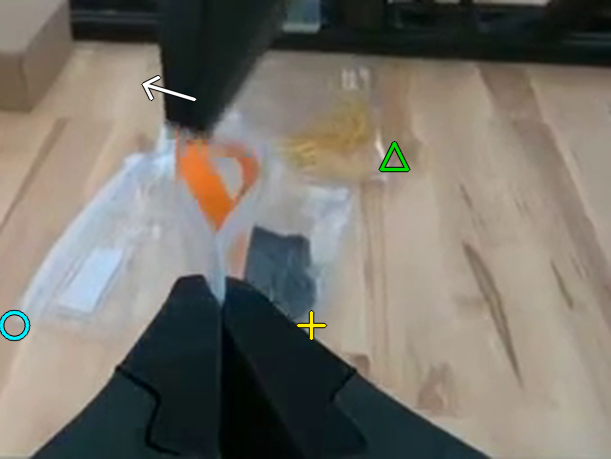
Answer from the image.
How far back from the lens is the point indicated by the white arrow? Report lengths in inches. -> Roughly 22.2 in.
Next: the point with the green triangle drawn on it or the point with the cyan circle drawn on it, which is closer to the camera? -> The point with the cyan circle drawn on it.
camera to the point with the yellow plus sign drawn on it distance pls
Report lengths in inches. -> Roughly 15.5 in.
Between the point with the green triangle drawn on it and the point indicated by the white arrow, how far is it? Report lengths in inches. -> Roughly 7.9 in.
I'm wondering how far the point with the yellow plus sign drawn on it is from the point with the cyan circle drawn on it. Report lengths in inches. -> Roughly 6.2 in.
